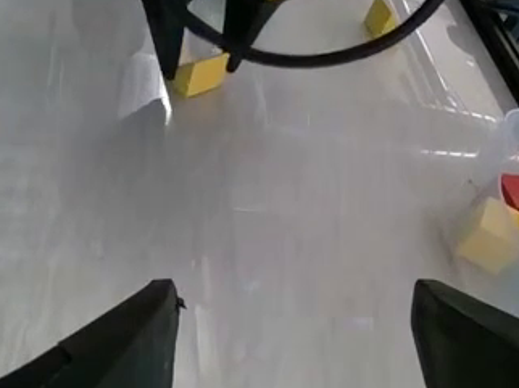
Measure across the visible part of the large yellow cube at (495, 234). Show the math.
Physical span ≈ 3.9 cm
Edge pixels: (478, 266), (509, 209)
Apparent span = √((509 − 478)² + (266 − 209)²) = 65 px
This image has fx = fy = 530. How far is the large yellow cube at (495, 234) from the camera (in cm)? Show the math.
Distance = focal length × physical span / apparent span = 530 × 3.9 / 65 = 31.8 cm
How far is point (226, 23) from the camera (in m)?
0.35
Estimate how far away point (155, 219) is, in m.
0.29
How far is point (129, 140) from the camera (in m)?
0.32
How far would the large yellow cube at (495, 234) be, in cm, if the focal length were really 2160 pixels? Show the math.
Distance = focal length × physical span / apparent span = 2160 × 3.9 / 65 = 129.6 cm
